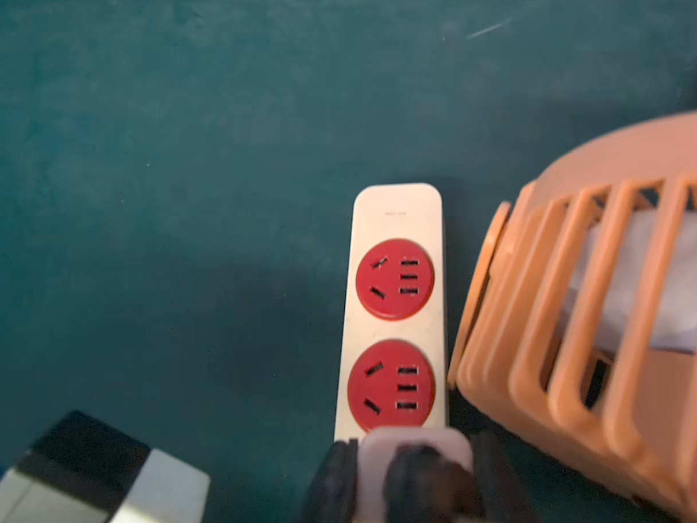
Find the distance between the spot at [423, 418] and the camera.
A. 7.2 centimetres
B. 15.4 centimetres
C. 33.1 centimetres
B
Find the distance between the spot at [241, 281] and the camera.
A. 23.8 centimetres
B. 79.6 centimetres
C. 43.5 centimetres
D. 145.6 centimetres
A
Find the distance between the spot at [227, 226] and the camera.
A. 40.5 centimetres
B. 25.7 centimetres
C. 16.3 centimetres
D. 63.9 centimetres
B
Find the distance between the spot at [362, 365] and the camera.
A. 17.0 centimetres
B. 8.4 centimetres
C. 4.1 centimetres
A
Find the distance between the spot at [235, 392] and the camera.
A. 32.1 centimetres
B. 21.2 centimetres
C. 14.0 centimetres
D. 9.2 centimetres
B
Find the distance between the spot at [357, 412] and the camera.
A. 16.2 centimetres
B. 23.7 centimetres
A
